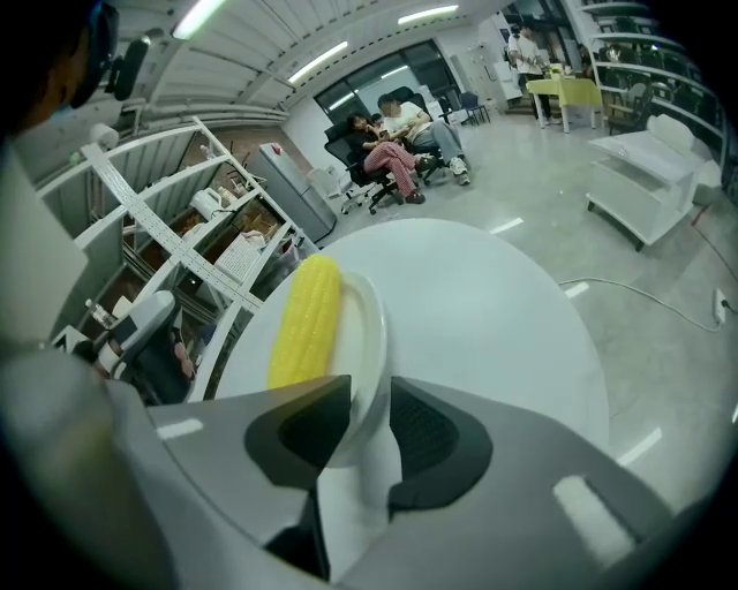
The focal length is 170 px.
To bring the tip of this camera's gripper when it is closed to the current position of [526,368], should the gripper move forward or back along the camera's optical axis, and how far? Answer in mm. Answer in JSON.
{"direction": "back", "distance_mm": 31}

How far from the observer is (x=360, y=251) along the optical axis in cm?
23.9

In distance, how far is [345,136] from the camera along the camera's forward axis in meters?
1.493

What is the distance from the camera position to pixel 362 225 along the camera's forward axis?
1874 millimetres

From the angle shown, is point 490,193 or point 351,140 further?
point 351,140

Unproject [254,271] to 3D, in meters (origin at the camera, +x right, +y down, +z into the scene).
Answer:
(-0.731, -0.136, 0.963)

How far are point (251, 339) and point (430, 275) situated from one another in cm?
33.7

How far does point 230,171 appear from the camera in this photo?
1.312 metres

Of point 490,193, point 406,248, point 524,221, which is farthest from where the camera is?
point 490,193

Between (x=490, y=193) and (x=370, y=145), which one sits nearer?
(x=490, y=193)

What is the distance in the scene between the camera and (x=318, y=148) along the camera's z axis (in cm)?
332.9

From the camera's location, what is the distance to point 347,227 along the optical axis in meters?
2.077

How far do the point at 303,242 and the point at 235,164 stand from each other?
912 mm

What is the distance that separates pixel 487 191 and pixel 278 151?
2406mm

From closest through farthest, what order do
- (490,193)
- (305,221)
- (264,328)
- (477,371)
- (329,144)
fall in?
(477,371)
(264,328)
(490,193)
(329,144)
(305,221)

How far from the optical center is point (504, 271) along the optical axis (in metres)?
0.112

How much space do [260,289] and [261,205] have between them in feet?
3.182

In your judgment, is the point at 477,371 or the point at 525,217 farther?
the point at 525,217

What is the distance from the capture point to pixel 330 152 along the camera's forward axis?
5.209ft

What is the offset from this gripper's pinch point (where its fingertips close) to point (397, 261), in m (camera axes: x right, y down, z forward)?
(0.035, -0.088, 0.079)

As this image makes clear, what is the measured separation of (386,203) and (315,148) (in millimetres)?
3164

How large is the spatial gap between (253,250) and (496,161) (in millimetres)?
2309

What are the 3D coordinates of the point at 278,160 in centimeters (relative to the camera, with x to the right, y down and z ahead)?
(-113.2, -161.6, 166.9)

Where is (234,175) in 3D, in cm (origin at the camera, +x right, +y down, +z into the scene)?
(-144.3, -124.2, 134.5)

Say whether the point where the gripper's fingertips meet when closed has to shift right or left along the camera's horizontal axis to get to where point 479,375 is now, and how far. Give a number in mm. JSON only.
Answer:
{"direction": "right", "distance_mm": 71}

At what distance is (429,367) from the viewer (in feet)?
0.356

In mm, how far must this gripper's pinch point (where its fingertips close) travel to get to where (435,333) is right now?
60
